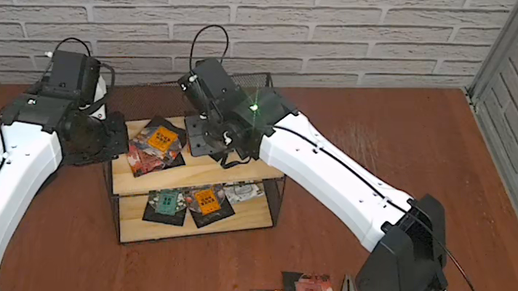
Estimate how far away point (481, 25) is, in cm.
113.3
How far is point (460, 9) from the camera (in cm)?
110.6
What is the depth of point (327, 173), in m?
0.600
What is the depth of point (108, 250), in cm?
97.1
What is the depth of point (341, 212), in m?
0.594
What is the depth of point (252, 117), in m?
0.645
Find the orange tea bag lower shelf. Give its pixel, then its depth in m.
(207, 204), 1.003 m
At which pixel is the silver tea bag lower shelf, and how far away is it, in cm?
(238, 191), 102.6 cm
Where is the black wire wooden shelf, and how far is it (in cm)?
(158, 190), 86.3 cm
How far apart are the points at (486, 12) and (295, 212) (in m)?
0.589
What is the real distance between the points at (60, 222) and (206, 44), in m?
0.493
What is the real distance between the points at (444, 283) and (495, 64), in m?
0.759
